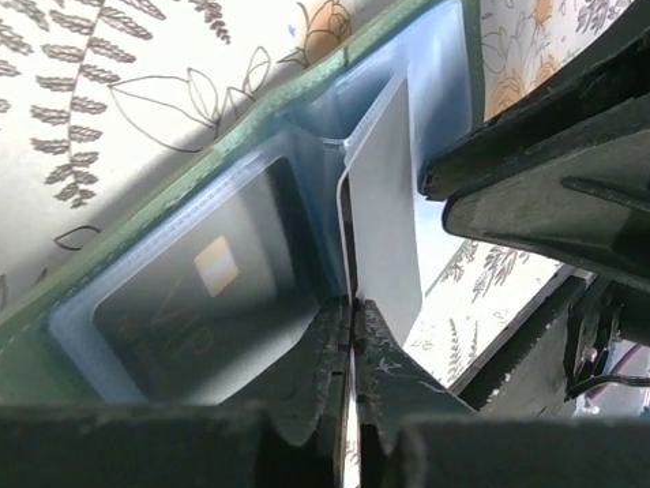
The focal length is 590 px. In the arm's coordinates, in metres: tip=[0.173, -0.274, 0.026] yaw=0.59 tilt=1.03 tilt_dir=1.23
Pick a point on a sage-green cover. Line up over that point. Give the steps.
Sage-green cover: pixel (25, 374)
Spot straight below the gripper: (301, 295)
Gap right in the image ≈ -0.071 m
Gap up in the image ≈ 0.010 m (measured parallel to the ground, though from here the point appears below the landing spot)
Image right, in the arm's axes = (cos(yaw), sin(yaw)) = (cos(0.59), sin(0.59)) = (0.831, 0.556)
Image up, in the arm's axes = (-sin(yaw), cos(yaw)) = (-0.556, 0.831)
Move = gap right × image right + gap up × image up = -0.071 × (0.831, 0.556) + 0.010 × (-0.556, 0.831) = (-0.065, -0.031) m
Target = tip + move = (0.173, -0.274) + (-0.065, -0.031) = (0.108, -0.305) m
Distance to move = √((-0.065)² + (-0.031)²) = 0.072 m
Lined up already (within 0.02 m)? 0.072 ≥ 0.02, so no
